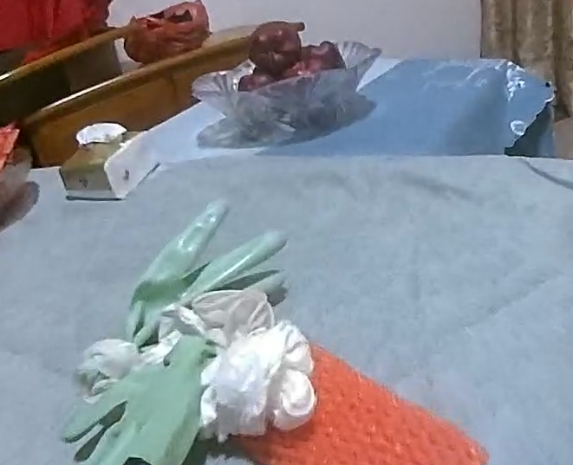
**Report the depth value at the spot at (458, 125).
1: 25.5 in
2: 12.3 in
3: 8.5 in
4: 17.7 in**
1

**How far off is the spot at (50, 59) from whoever took this picture?
1: 85.0 in
2: 46.3 in
3: 286.2 in
4: 156.0 in**
2

**What's nearer the camera in this picture, the spot at (165, 341) or the spot at (507, 136)?
1: the spot at (165, 341)
2: the spot at (507, 136)**
1

**At what distance from the camera does the spot at (449, 441) appear?
1: 8.1 in
2: 3.8 in**
1

**What depth would a depth sensor at the camera report for the spot at (107, 461)?
1: 12.2 in
2: 8.6 in**
2

**Would the spot at (263, 386) be more than 20 in from the camera in this shot?
1: Yes
2: No**
2

**Based on this photo, what's the distance between the spot at (107, 461) and the spot at (50, 59)?
1: 31.2 in
2: 47.5 in**
2

